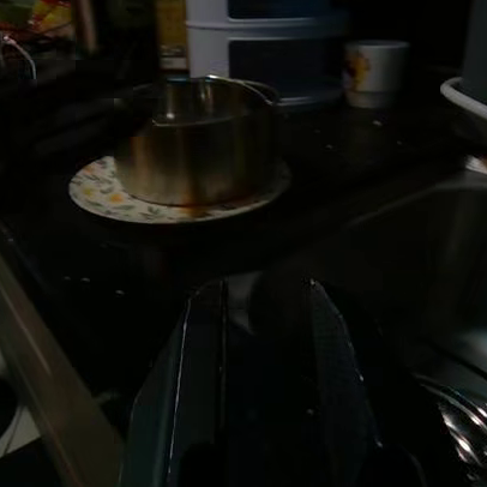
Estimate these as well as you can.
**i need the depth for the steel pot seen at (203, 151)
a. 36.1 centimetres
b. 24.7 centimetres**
a. 36.1 centimetres

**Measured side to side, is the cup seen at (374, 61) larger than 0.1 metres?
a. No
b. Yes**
a. No

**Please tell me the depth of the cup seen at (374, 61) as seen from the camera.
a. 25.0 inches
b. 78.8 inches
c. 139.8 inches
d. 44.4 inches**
a. 25.0 inches

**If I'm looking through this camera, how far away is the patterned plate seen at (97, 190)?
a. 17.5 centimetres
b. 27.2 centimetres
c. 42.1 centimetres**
c. 42.1 centimetres

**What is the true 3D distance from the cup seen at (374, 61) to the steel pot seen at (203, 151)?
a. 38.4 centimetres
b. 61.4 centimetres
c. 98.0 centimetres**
a. 38.4 centimetres

